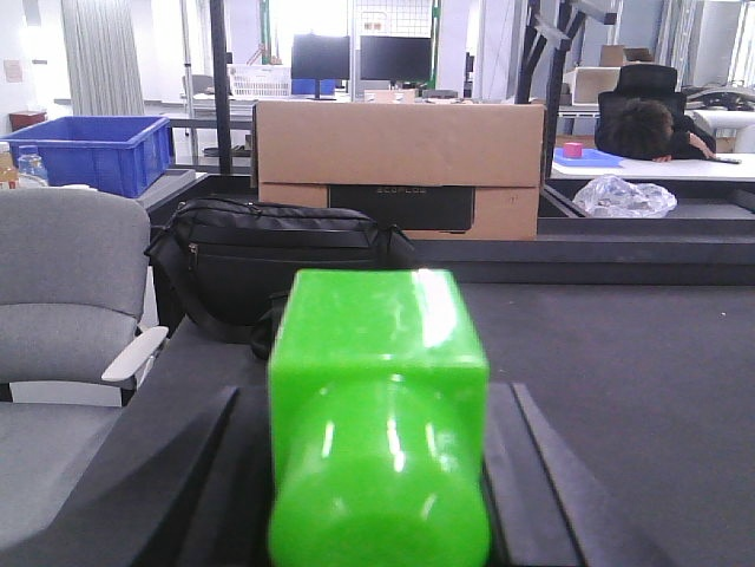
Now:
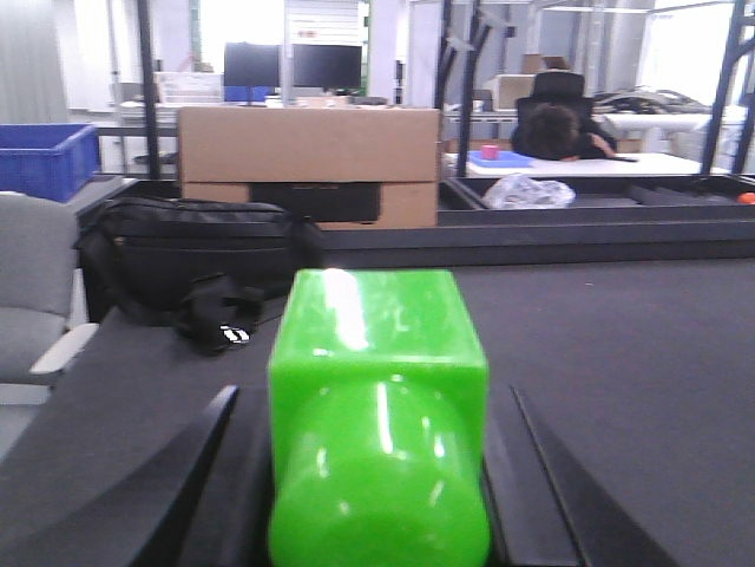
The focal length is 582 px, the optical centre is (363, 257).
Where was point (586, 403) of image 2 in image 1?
[746, 471]
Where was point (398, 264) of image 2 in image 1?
[490, 278]
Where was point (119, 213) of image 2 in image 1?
[193, 217]
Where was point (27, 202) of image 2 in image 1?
[100, 198]
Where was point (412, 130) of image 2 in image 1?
[513, 129]
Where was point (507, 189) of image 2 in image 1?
[599, 192]
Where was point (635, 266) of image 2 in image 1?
out of view
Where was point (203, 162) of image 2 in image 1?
[280, 161]
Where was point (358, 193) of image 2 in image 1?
[448, 198]
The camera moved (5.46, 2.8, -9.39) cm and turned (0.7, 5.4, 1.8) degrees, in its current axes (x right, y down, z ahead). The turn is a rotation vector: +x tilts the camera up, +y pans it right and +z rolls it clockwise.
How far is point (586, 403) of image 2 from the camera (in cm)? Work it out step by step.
Match in image 1: (746, 471)
Lens distortion: small
With the camera's turn undone = (746, 471) rotated by (-0.7, -5.4, -1.8) degrees = (679, 456)
Disparity in x = 679 − 586 = 93 px
Pixels from centre = 679 − 363 = 316 px
Depth = (focal length × move right − pixels from centre × move ahead) ÷ disparity = (582 × 5.46 − 316 × (-9.39)) ÷ 93 = (3177.72 − (-2967.24)) ÷ 93 = 6144.96 ÷ 93 = 66.1 cm
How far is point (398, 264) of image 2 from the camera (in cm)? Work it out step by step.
Match in image 1: (490, 278)
Lens distortion: small
With the camera's turn undone = (490, 278) rotated by (-0.7, -5.4, -1.8) degrees = (434, 282)
Disparity in x = 434 − 398 = 36 px
Pixels from centre = 434 − 363 = 71 px
Depth = (focal length × move right − pixels from centre × move ahead) ÷ disparity = (582 × 5.46 − 71 × (-9.39)) ÷ 36 = (3177.72 − (-666.69)) ÷ 36 = 3844.41 ÷ 36 = 106.8 cm
